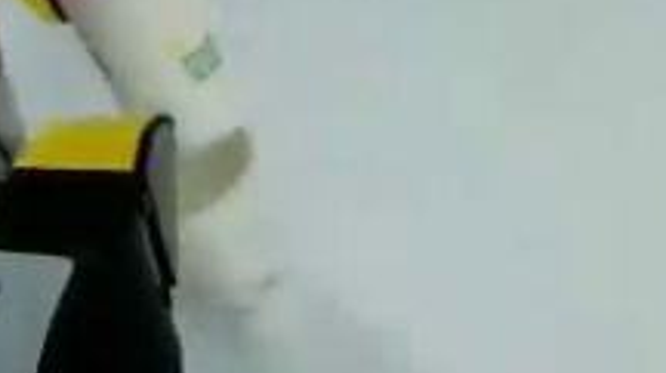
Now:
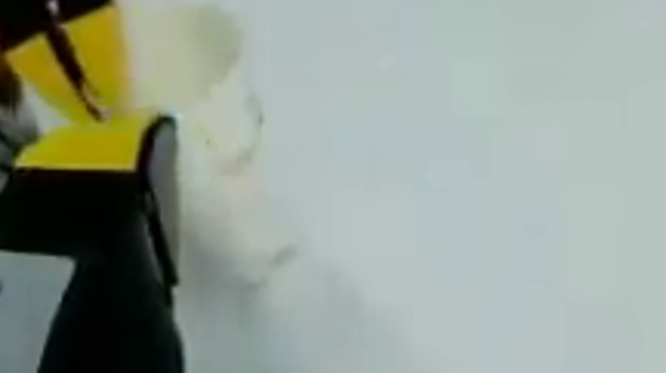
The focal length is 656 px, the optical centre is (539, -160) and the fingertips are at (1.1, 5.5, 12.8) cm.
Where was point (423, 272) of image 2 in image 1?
[415, 296]
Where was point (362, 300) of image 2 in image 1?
[356, 316]
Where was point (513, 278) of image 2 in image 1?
[504, 301]
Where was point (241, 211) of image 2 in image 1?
[231, 237]
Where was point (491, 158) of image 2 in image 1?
[484, 181]
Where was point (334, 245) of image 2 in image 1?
[328, 261]
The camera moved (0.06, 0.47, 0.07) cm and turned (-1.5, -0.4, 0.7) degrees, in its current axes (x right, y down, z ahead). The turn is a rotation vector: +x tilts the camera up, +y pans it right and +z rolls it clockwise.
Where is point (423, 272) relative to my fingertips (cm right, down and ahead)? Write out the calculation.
Match in image 1: (415, 296)
Lens distortion: too large to triangulate
Estimated depth ≈ 26.7 cm
Right of the camera ≈ -5.7 cm
Down from the camera ≈ 21.2 cm
From the fingertips = (right, down, depth) - fingertips = (-5.7, 21.2, 26.7) - (1.1, 5.5, 12.8) = (-6.8, 15.7, 13.9) cm
Is that point where the fingertips would close? no
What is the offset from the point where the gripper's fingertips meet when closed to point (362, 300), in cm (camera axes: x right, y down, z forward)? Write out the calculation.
Match in image 1: (356, 316)
Lens distortion: too large to triangulate
Estimated depth ≈ 24.9 cm
Right of the camera ≈ -8.5 cm
Down from the camera ≈ 22.1 cm
From the fingertips = (right, down, depth) - fingertips = (-8.5, 22.1, 24.9) - (1.1, 5.5, 12.8) = (-9.6, 16.6, 12.1) cm
Is that point where the fingertips would close? no
